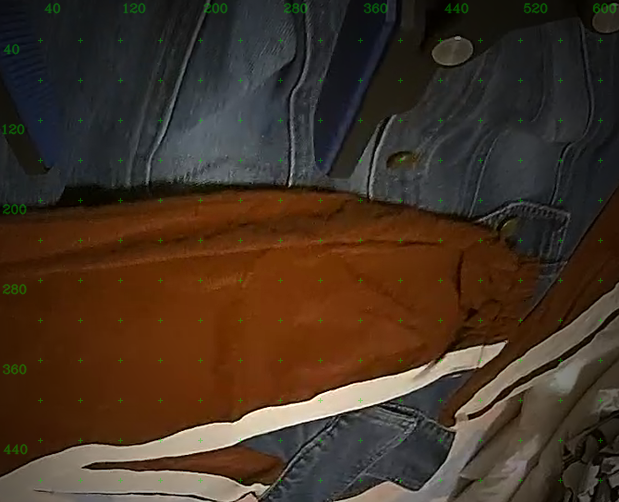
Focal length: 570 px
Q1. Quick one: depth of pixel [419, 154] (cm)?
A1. 34.2

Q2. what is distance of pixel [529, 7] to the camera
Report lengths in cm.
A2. 8.3

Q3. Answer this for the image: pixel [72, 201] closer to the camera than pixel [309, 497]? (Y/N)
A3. Y

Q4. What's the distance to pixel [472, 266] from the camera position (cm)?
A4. 41.2

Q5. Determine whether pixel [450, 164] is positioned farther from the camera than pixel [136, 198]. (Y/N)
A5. Y

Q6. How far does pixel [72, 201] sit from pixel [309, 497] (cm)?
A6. 37.2

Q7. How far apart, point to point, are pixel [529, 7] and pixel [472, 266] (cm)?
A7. 34.3

